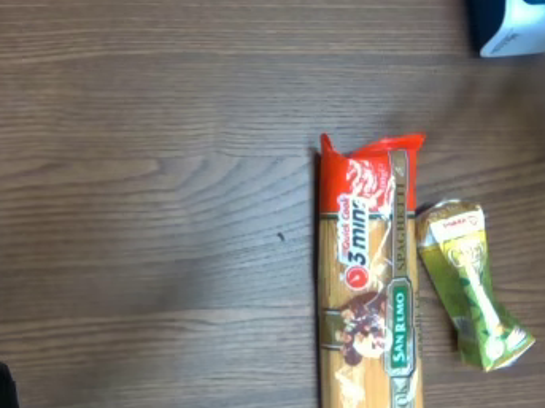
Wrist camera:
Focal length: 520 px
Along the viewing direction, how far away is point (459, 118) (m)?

about 0.471 m

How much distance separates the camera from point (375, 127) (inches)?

about 18.0 in

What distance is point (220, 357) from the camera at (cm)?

about 41.8 cm

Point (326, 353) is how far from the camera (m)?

about 0.412 m

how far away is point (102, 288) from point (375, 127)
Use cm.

about 26.7 cm

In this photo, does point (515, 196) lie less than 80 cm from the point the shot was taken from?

yep

